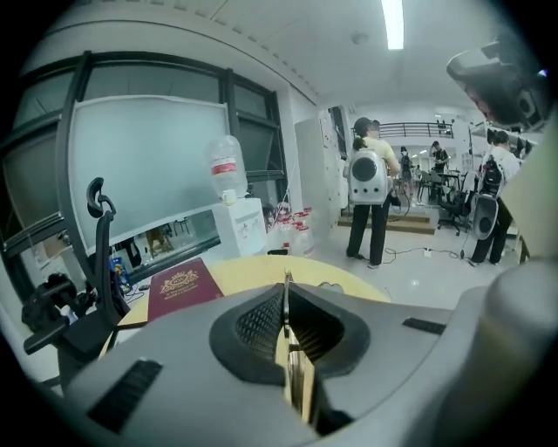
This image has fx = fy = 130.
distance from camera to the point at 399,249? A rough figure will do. 53 inches
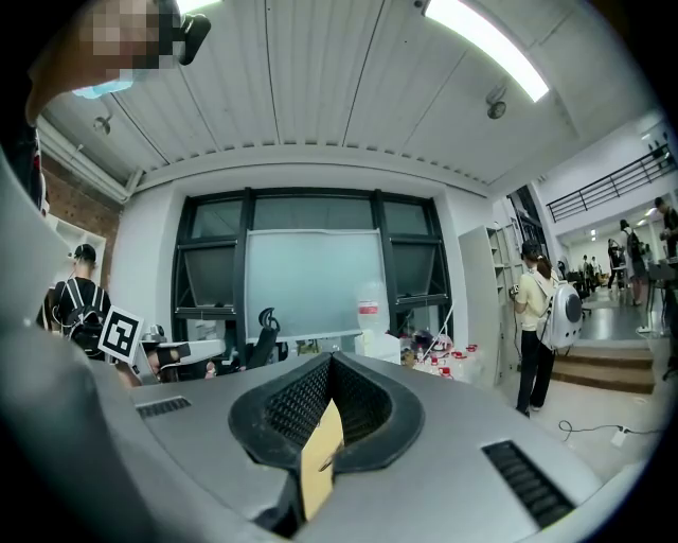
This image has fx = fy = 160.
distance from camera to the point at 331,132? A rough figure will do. 54 inches
